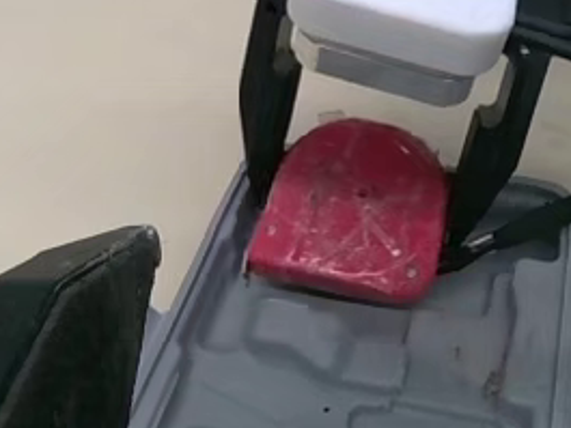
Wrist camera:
Depth reading at pixel (432, 252)? Give it in inches. Round it. Just the number. 10
Give me the range from the camera to pixel (231, 411). Give it in inches. Round it. Just the number. 10
Say the depth of pixel (235, 398). Give it in inches. Round it. Just the number. 10
